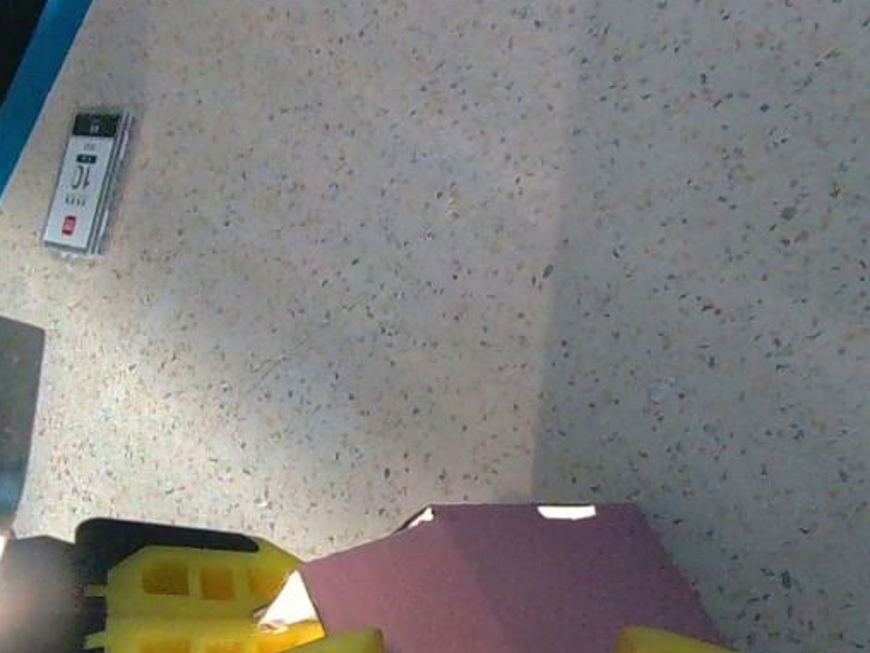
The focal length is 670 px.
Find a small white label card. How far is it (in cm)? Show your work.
Pixel: (84, 179)
Opposite edges: (70, 251), (105, 110)
Span in the image = √((105 − 70)² + (251 − 110)²) = 145 px
Actual span ≈ 8.6 cm
Depth = focal length × actual span / span in the image = 670 × 8.6 / 145 = 39.7 cm
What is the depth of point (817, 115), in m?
0.218
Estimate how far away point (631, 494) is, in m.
0.232
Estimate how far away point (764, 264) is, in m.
0.221
